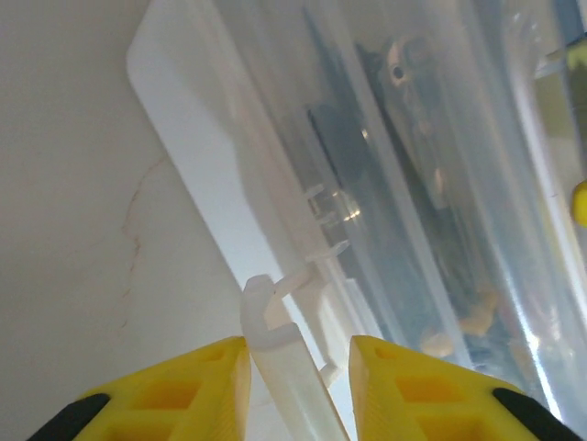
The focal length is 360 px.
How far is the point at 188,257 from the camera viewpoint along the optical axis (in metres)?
0.16

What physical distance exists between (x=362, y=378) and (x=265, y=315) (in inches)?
1.07

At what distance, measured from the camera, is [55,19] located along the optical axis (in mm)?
138

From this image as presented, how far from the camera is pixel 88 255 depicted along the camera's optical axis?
0.14 metres

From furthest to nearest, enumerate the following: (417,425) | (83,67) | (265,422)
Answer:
1. (265,422)
2. (83,67)
3. (417,425)

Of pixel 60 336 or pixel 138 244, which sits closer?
pixel 60 336

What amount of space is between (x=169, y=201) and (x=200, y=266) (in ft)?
0.11

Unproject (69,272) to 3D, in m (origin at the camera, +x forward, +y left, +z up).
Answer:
(0.130, 0.082, -0.019)

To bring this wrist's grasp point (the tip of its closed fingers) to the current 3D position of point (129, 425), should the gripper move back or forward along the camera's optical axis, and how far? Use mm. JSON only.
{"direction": "back", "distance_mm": 35}

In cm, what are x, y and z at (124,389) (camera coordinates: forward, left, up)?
(6.6, 3.1, -3.1)

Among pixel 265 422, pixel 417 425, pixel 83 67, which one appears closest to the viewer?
pixel 417 425

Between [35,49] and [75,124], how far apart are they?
29 mm

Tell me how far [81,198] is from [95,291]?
1.40 inches

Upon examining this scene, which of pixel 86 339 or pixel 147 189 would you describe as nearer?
pixel 86 339

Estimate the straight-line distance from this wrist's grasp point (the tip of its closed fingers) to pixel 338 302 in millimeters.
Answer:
27

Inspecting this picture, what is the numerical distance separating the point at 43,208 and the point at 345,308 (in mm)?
112

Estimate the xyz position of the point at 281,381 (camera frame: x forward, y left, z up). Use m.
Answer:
(0.084, 0.003, -0.038)

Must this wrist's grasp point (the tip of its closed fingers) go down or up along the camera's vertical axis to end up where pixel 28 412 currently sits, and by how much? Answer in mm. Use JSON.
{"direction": "down", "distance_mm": 28}

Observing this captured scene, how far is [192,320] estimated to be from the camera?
0.16m

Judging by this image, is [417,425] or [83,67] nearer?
[417,425]

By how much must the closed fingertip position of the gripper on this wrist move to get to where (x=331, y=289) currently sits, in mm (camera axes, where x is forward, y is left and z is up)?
(22, -10, 13)

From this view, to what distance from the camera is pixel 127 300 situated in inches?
5.58

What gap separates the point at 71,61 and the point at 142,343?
0.11m

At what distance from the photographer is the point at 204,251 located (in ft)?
0.54

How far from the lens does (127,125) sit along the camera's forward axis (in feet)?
0.49

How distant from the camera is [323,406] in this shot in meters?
0.08

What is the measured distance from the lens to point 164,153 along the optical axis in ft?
0.52
